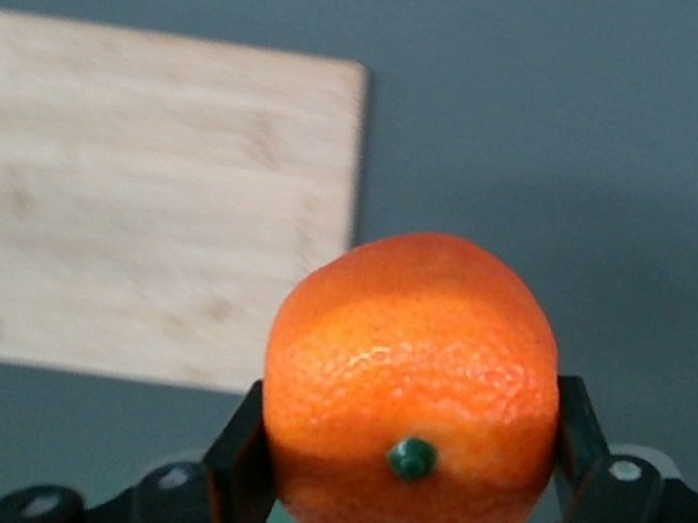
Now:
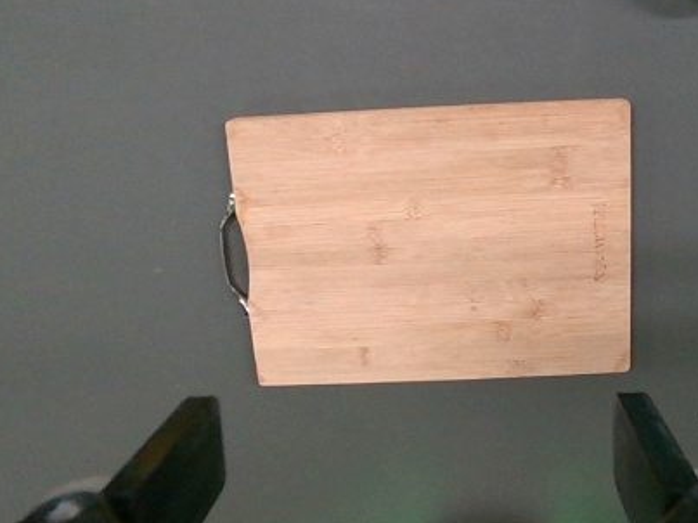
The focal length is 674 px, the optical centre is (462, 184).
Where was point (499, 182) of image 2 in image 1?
[181, 143]
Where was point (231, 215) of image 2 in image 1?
out of view
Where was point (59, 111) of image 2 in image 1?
out of view
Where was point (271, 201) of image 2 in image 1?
out of view
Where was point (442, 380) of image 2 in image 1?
[98, 372]
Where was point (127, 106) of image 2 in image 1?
out of view
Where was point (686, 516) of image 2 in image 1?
on the gripper
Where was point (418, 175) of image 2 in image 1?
[74, 114]
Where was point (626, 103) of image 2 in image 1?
[360, 70]
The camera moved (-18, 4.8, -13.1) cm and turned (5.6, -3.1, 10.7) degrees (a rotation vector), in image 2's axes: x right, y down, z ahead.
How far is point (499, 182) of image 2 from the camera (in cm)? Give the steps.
Match in image 1: (181, 143)
Lens distortion: small
Without the rotation = (181, 143) rotated by (-5.6, 3.1, -10.7) degrees = (226, 257)
Parallax in x = 226 − 499 = -273 px
Pixels from centre = 226 − 462 = -236 px
Depth = (focal length × move right − pixels from centre × move ahead) ÷ parallax = (674 × (-18) − (-236) × (-13.1)) ÷ (-273) = (-12132 − 3091.6) ÷ (-273) = -15223.6 ÷ (-273) = 55.8 cm
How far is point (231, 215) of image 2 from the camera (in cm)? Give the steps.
Match in image 1: out of view, so can't triangulate
Estimated depth ≈ 57.3 cm
